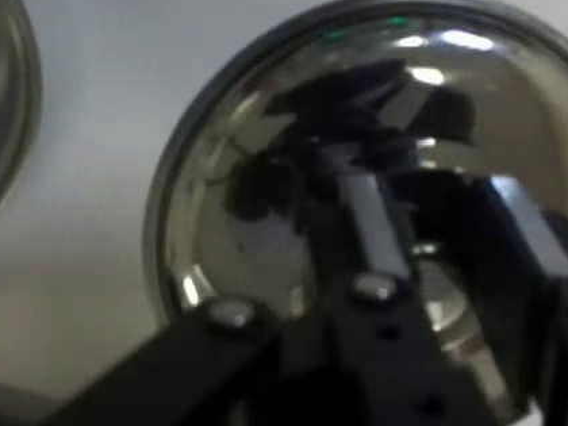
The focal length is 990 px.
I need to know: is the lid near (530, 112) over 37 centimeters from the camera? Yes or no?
No.
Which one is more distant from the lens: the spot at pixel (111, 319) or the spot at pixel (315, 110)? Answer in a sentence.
The spot at pixel (111, 319), it's more distant.
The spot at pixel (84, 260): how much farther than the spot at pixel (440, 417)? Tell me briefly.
17.5 centimeters behind.
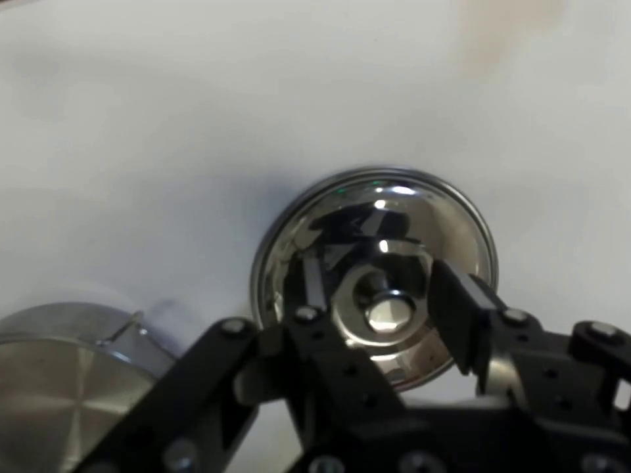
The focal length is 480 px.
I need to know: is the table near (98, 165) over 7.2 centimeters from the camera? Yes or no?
Yes.
